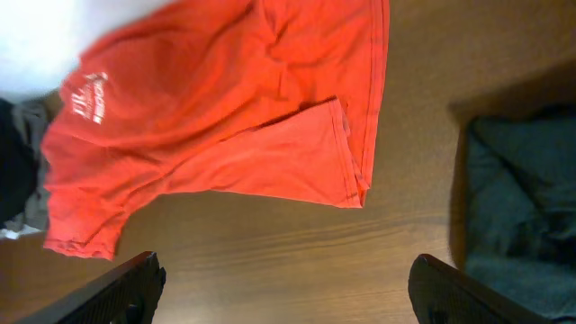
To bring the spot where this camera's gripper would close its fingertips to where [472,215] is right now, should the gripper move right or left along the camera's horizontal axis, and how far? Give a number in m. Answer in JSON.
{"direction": "right", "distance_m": 0.216}

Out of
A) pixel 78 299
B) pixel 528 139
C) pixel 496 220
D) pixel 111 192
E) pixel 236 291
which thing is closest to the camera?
pixel 78 299

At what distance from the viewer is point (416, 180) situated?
0.382 m

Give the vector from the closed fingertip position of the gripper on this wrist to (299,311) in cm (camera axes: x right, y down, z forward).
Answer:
(2.0, 18.5, 33.0)

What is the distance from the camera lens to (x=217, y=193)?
477 mm

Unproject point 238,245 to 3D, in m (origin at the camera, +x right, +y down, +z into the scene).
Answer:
(-0.075, 0.133, 0.461)

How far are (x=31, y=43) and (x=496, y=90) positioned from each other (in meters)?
0.684

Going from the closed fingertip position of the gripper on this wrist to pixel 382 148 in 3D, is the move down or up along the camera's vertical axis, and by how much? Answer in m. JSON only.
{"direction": "up", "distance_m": 0.052}

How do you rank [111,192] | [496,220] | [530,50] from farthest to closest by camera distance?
[111,192], [530,50], [496,220]

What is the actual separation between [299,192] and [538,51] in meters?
0.342

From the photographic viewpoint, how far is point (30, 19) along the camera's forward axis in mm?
419

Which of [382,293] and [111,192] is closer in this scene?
[382,293]

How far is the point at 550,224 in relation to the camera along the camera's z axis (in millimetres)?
305

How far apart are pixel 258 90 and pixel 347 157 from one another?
167mm

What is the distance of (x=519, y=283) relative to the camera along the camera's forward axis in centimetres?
30.3

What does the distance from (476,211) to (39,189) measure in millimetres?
754

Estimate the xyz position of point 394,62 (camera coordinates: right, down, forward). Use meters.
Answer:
(0.149, -0.135, 0.397)

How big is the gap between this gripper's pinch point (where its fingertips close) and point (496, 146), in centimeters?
32.7

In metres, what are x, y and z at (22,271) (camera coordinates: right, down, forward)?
(-0.564, 0.237, 0.622)

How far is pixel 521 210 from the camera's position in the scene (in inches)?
12.63

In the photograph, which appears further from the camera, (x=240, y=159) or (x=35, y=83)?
(x=35, y=83)

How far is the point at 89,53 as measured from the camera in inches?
20.42

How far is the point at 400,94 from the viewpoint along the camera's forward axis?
0.393m

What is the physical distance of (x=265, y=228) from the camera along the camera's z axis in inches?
17.59

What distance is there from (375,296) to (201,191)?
30.4 cm

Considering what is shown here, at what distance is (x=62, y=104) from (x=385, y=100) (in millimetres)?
634

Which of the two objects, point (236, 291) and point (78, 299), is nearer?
point (78, 299)
